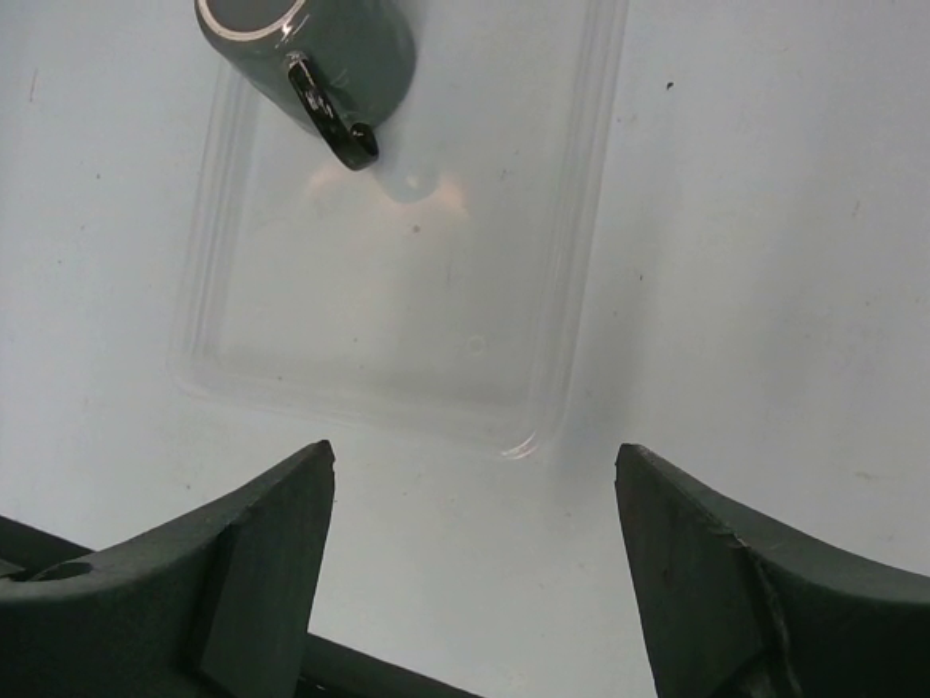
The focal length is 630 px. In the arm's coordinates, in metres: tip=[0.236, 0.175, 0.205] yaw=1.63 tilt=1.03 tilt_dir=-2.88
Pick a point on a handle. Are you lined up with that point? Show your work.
Handle: pixel (355, 147)
Where the gripper would land if lowered straight down: (589, 454)
Error right in the image: about -0.113 m
Error up in the image: about 0.163 m
Image right, in the arm's axes = (cos(yaw), sin(yaw)) = (cos(1.63), sin(1.63)) = (-0.059, 0.998)
Image up, in the arm's axes = (-sin(yaw), cos(yaw)) = (-0.998, -0.059)
Move = error right * image right + error up * image up = -0.113 * (-0.059, 0.998) + 0.163 * (-0.998, -0.059) = (-0.156, -0.122) m
Target = tip + move = (0.236, 0.175) + (-0.156, -0.122) = (0.080, 0.053) m
Distance to move = sqrt((-0.156)^2 + (-0.122)^2) = 0.198 m
Lined up (within 0.02 m)? 0.198 >= 0.02, so no
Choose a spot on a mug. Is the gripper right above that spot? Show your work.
Mug: pixel (332, 59)
Where the gripper would land if lowered straight down: (589, 454)
Error right in the image: about -0.112 m
Error up in the image: about 0.197 m
Image right, in the arm's axes = (cos(yaw), sin(yaw)) = (cos(1.63), sin(1.63)) = (-0.059, 0.998)
Image up, in the arm's axes = (-sin(yaw), cos(yaw)) = (-0.998, -0.059)
Move = error right * image right + error up * image up = -0.112 * (-0.059, 0.998) + 0.197 * (-0.998, -0.059) = (-0.190, -0.123) m
Target = tip + move = (0.236, 0.175) + (-0.190, -0.123) = (0.046, 0.052) m
Distance to move = sqrt((-0.190)^2 + (-0.123)^2) = 0.226 m
Lined up (within 0.02 m)? 0.226 >= 0.02, so no
